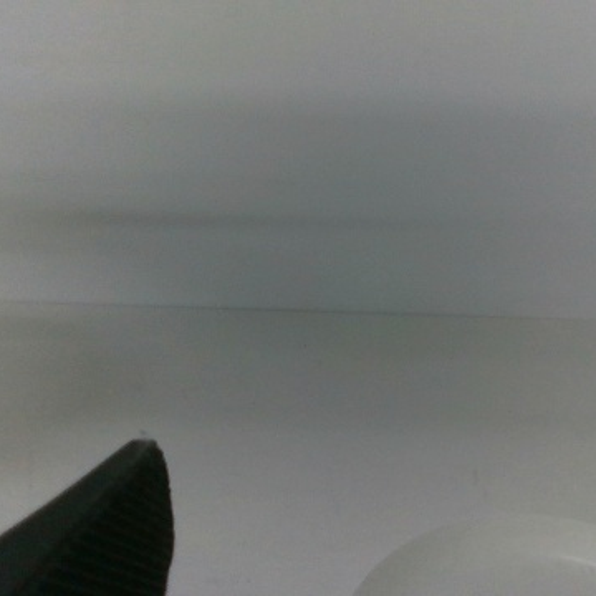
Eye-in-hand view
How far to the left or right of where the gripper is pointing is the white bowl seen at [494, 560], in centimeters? Right 5.8 centimetres.
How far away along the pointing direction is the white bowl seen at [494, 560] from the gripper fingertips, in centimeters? Roughly 20.3 centimetres.
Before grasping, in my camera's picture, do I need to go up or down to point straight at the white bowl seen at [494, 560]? Down.
